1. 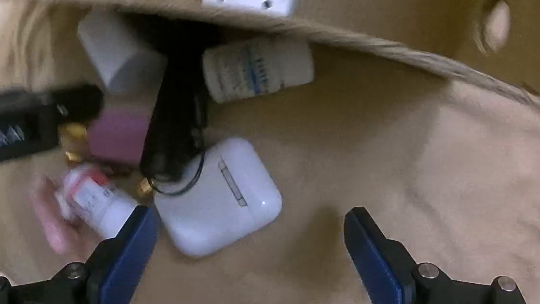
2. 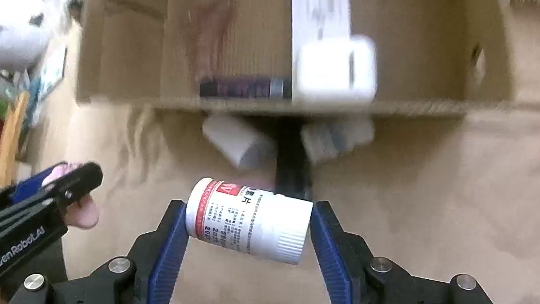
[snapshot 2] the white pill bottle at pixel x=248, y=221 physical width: 2.6 cm
